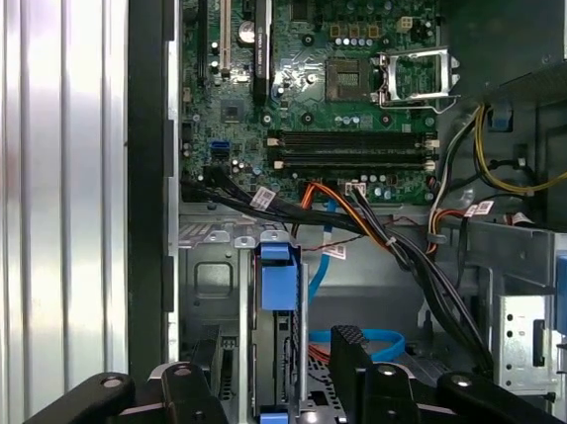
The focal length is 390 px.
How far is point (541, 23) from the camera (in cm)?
25.4
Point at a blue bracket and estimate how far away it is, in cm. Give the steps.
Position in the image: (279, 278)
Edges: (279, 243), (279, 309)
Size in pixels = 309 - 243 = 66 px
True size ≈ 4.0 cm
Depth = focal length * true size / size in pixels = 390 * 4.0 / 66 = 23.6 cm
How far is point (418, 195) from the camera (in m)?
0.38
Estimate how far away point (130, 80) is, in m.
0.21
